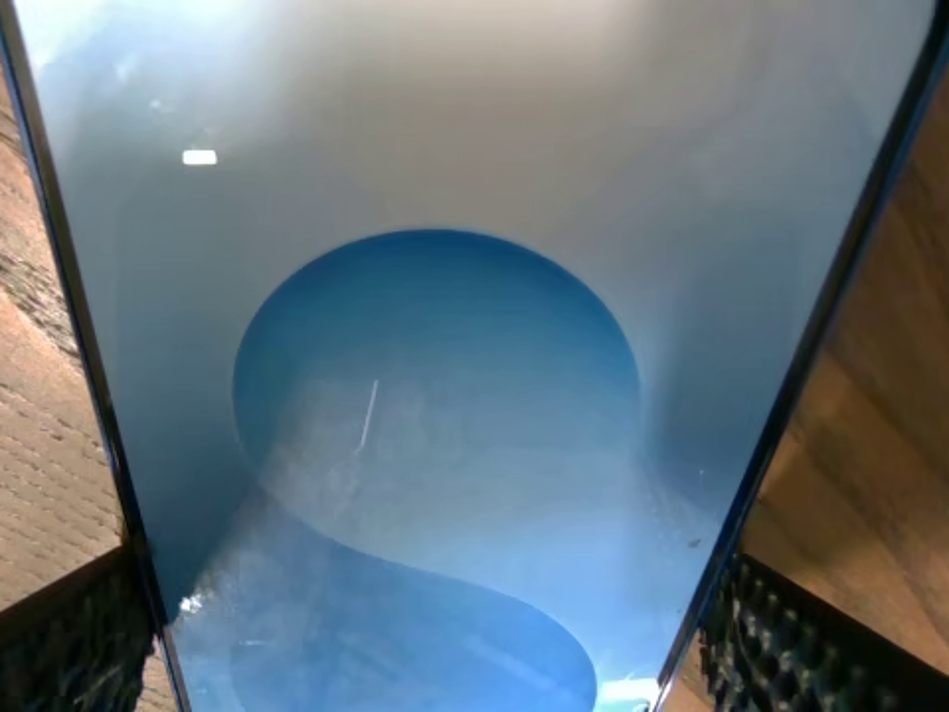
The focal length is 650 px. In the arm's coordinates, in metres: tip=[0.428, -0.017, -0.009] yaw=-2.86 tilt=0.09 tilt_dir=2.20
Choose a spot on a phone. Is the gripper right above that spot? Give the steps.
Phone: pixel (461, 230)
Going straight down, the gripper lands at: (427, 584)
Error right in the picture ≈ 0.002 m
Error up in the picture ≈ 0.059 m
Picture right, in the arm's axes = (cos(yaw), sin(yaw)) = (cos(-2.86), sin(-2.86)) = (-0.961, -0.278)
Picture up, in the arm's axes = (-sin(yaw), cos(yaw)) = (0.278, -0.961)
Move = error right · picture right + error up · picture up = 0.002 · (-0.961, -0.278) + 0.059 · (0.278, -0.961) = (0.014, -0.057) m
Target = tip + move = (0.428, -0.017) + (0.014, -0.057) = (0.442, -0.074) m
Distance to move = √(0.014² + (-0.057)²) = 0.059 m
Lined up (within 0.02 m)? 0.059 ≥ 0.02, so no
